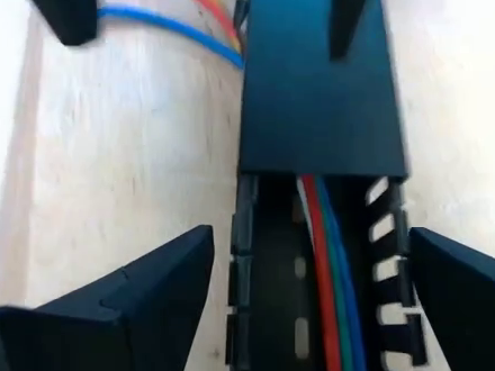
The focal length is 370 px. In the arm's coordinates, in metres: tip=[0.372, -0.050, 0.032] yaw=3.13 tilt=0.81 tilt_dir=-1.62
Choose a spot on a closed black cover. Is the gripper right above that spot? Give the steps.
Closed black cover: pixel (323, 99)
Going straight down, the gripper lands at: (305, 264)
Error right in the picture ≈ 0.004 m
Error up in the picture ≈ 0.043 m
Picture right, in the arm's axes = (cos(yaw), sin(yaw)) = (cos(3.13), sin(3.13)) = (-1.000, 0.012)
Picture up, in the arm's axes = (-sin(yaw), cos(yaw)) = (-0.012, -1.000)
Move = error right × picture right + error up × picture up = 0.004 × (-1.000, 0.012) + 0.043 × (-0.012, -1.000) = (-0.005, -0.043) m
New position = tip + move = (0.372, -0.050) + (-0.005, -0.043) = (0.367, -0.093) m
Distance to move = √((-0.005)² + (-0.043)²) = 0.043 m
Lined up (within 0.02 m)? 0.043 ≥ 0.02, so no
